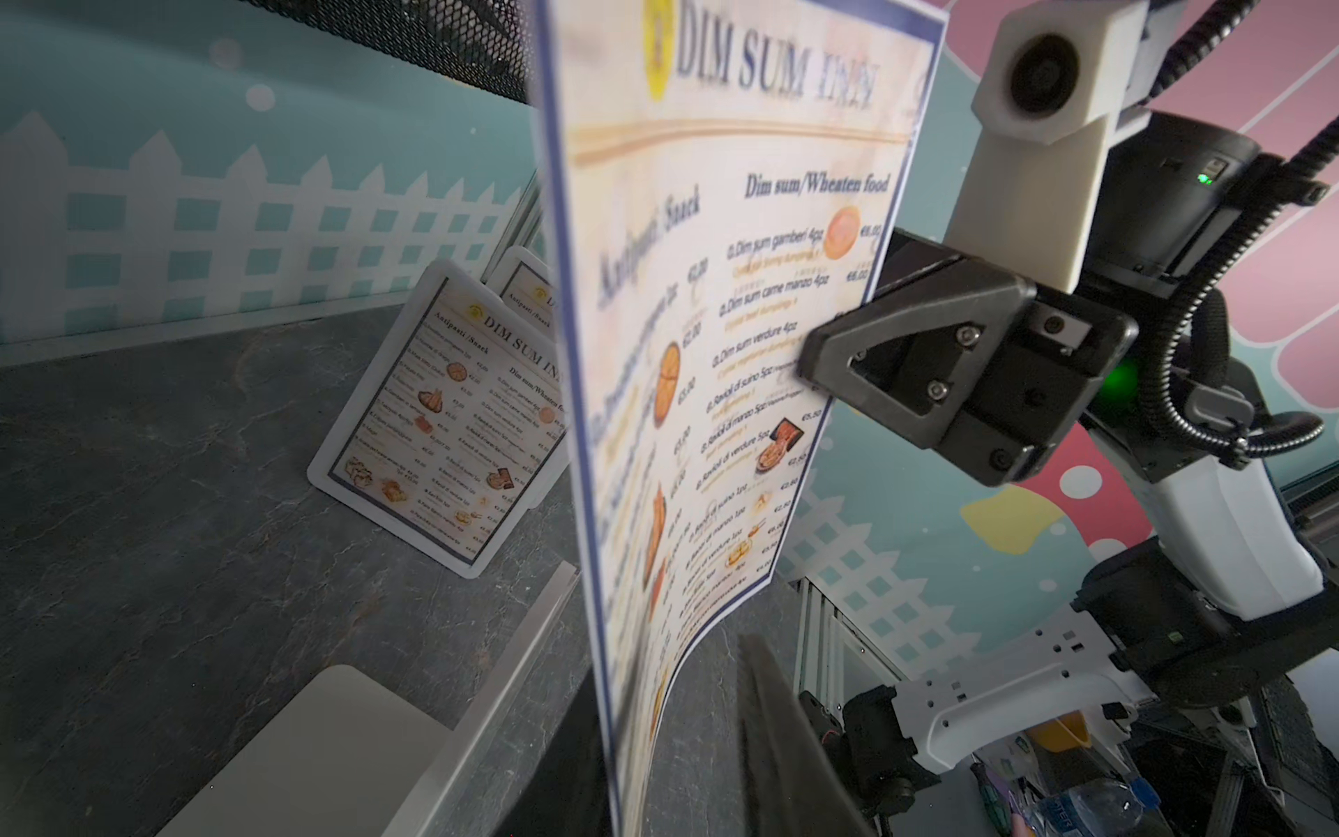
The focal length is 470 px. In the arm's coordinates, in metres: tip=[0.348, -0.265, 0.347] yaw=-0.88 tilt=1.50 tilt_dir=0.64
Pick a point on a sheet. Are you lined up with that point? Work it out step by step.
Sheet: at (724, 363)
Spot straight below the gripper: below the picture
Offset right in the picture ~ -0.014 m
Offset up in the picture ~ 0.053 m
Picture right, in the arm's axes = (cos(yaw), sin(yaw)) = (cos(-0.88), sin(-0.88)) = (0.637, -0.771)
Picture up, in the arm's axes = (-sin(yaw), cos(yaw)) = (0.771, 0.637)
Move = offset right * picture right + offset up * picture up = -0.014 * (0.637, -0.771) + 0.053 * (0.771, 0.637) = (0.032, 0.045) m
New position = tip + move = (0.348, -0.265) + (0.032, 0.045) = (0.380, -0.220) m
Distance to move = sqrt(0.032**2 + 0.045**2) = 0.055 m
Lined up (within 0.02 m)? 0.055 >= 0.02, so no
